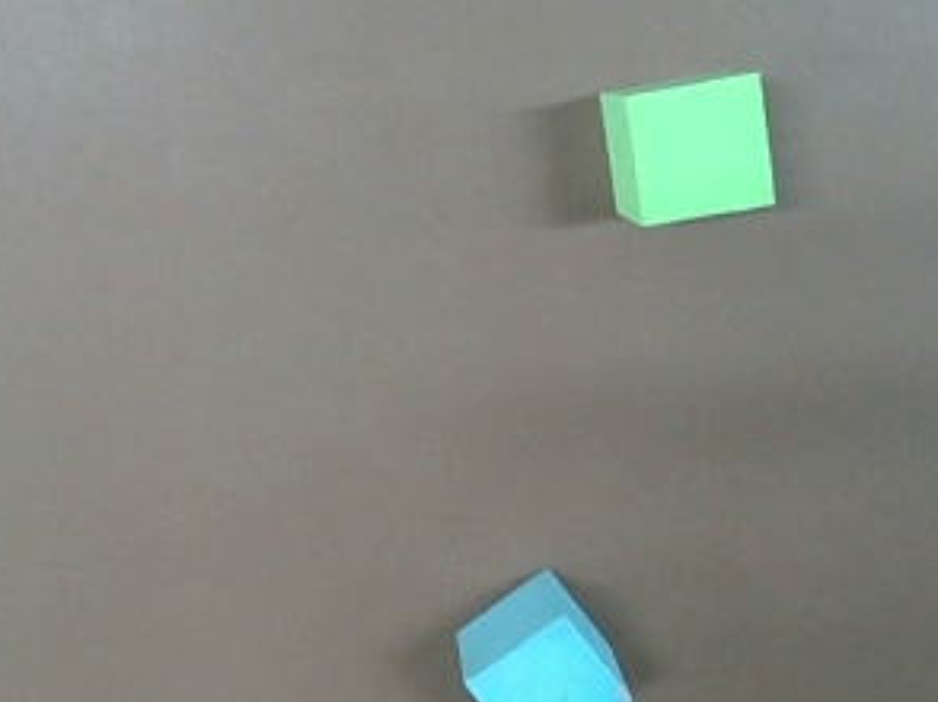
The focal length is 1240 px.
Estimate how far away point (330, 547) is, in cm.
66.2
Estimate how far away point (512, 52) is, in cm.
60.9
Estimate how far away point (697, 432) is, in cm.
64.1
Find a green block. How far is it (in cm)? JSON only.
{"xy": [687, 145], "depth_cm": 55.4}
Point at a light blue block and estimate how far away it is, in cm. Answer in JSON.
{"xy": [537, 665], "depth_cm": 60.2}
